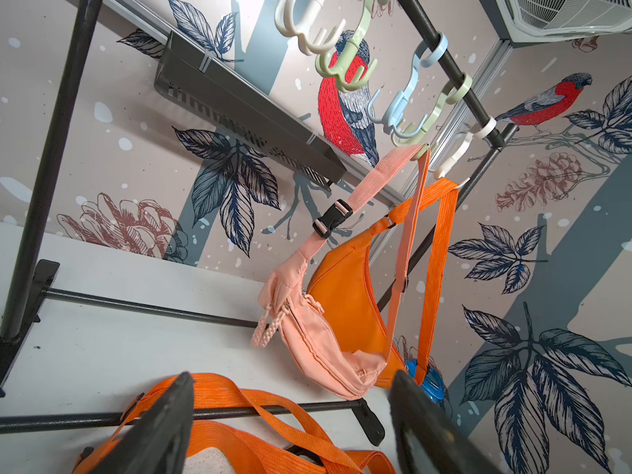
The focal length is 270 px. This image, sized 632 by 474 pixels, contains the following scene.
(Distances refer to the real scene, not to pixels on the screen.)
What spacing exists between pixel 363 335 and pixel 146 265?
485 millimetres

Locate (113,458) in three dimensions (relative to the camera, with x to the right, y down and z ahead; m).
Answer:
(-0.046, 0.047, 0.057)

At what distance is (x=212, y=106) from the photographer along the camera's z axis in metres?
0.411

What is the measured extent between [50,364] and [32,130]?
0.387 meters

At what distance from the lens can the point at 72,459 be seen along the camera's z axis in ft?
0.823

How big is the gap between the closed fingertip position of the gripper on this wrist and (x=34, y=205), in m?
0.311

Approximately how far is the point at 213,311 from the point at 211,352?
0.110m

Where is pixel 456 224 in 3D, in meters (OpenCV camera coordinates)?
(0.402, -0.036, 0.818)

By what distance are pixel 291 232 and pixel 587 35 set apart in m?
0.864

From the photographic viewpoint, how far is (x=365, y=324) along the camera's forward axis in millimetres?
544

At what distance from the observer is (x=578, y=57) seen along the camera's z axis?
706mm

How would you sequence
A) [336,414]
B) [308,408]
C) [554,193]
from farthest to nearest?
[554,193], [336,414], [308,408]

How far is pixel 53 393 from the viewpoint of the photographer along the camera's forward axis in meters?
0.283

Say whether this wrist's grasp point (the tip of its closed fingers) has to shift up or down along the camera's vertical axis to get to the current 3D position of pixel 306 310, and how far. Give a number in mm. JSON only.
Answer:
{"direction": "down", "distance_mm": 68}

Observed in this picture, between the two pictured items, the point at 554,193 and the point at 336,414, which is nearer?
the point at 336,414

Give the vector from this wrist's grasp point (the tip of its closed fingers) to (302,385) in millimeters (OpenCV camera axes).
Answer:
(-20, 231, 446)

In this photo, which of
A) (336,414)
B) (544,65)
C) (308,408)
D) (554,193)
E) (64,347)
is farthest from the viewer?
(544,65)

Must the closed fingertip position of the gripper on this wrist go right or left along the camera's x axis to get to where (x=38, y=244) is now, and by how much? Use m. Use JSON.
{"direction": "left", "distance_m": 0.282}

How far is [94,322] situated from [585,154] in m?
1.008

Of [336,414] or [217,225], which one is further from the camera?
[217,225]

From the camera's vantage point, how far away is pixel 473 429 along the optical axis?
68.3 cm

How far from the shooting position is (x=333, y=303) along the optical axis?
543 mm

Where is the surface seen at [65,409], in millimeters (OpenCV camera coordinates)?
(-286, 184, 279)

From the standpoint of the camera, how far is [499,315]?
2.258 ft

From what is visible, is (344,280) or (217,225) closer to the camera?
(344,280)

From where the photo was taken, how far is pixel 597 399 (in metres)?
0.557

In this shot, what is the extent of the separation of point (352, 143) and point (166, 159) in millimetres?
501
